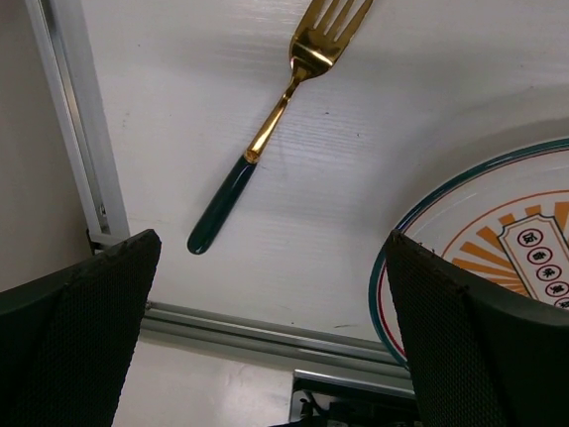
Prompt: distance left right from fingers to the fork seen at (313, 52)? Roughly is fine. Don't use digits.
Response: nineteen millimetres to the right

Prompt: Approach-axis distance from fingertips to the fork seen at (313, 52), please. Roughly is fine. Don't use digits.
Response: eighty-five millimetres

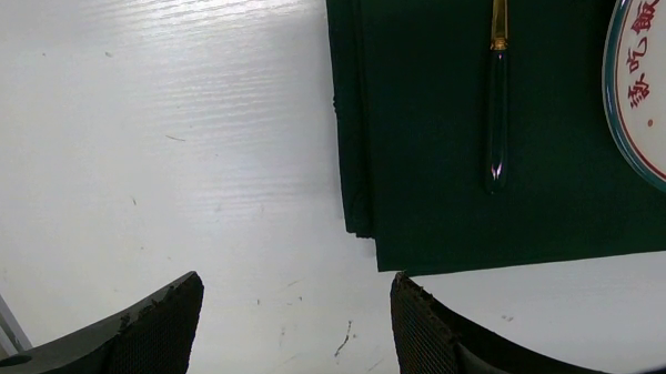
Prompt: distance left right from fingers to the plate seen at (646, 71)? Roughly is fine. Don't use digits.
Response: one hundred seventy-four millimetres to the right

Prompt: Approach-axis distance from fingertips to the plate seen at (646, 71), please. Roughly is fine. Don't use digits.
Response: one hundred nineteen millimetres

